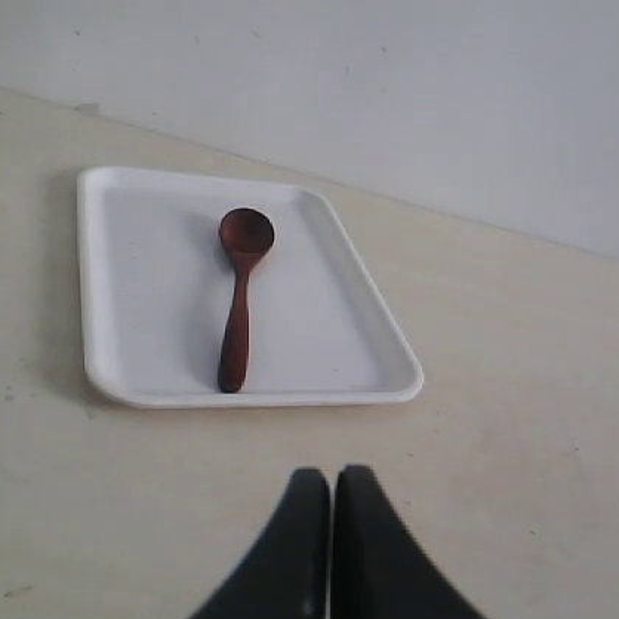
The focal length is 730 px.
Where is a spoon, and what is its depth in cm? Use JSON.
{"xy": [248, 236], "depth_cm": 52.4}
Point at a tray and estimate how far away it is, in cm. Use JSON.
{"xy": [328, 341], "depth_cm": 47.0}
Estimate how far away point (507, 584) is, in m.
0.353
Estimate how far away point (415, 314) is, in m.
0.526
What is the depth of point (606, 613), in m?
0.355
